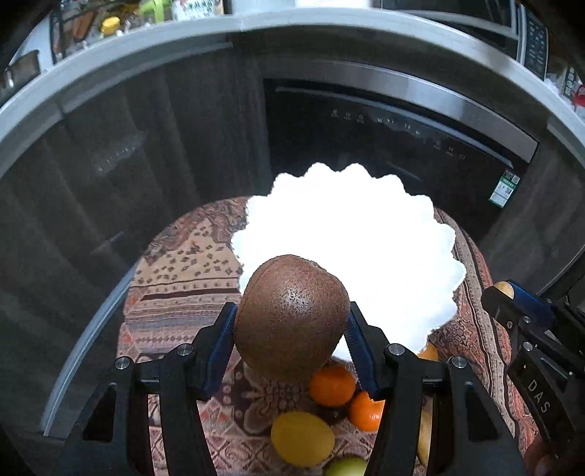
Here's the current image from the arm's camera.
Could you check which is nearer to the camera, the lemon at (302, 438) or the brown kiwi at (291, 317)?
the brown kiwi
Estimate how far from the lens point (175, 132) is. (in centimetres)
33.6 cm
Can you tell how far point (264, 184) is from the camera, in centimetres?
65.8 cm
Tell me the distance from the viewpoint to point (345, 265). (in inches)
11.7 in
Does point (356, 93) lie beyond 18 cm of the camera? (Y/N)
Y
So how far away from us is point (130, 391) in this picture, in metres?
0.049 m
